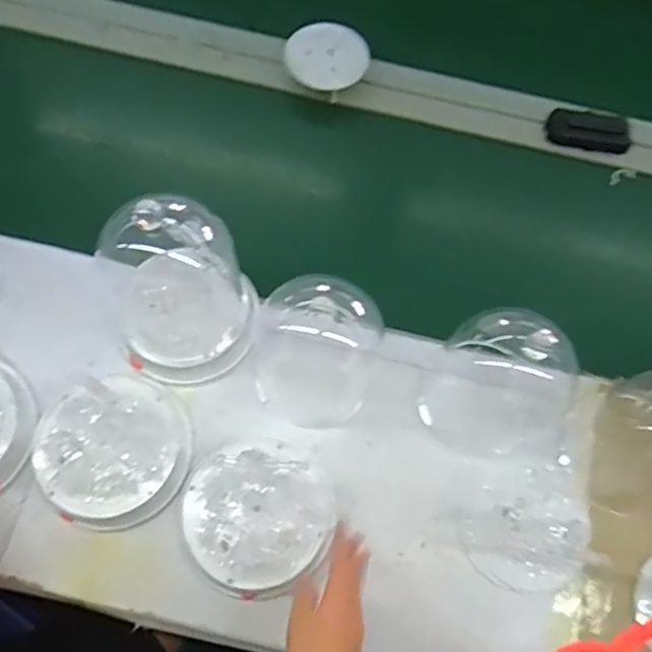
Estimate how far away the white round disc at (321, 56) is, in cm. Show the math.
Endpoints: (283, 56), (370, 57)
True size ~ 11.2 cm
Size in the image = sqrt((370 - 283)**2 + (57 - 56)**2) = 87 px
Focal length ~ 630 px
Distance = focal length * true size / size in the image = 630 * 11.2 / 87 = 81.1 cm
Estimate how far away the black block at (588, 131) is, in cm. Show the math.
Endpoints: (544, 125), (630, 137)
True size ~ 11.4 cm
Size in the image = sqrt((630 - 544)**2 + (137 - 125)**2) = 87 px
Distance = focal length * true size / size in the image = 630 * 11.4 / 87 = 82.6 cm
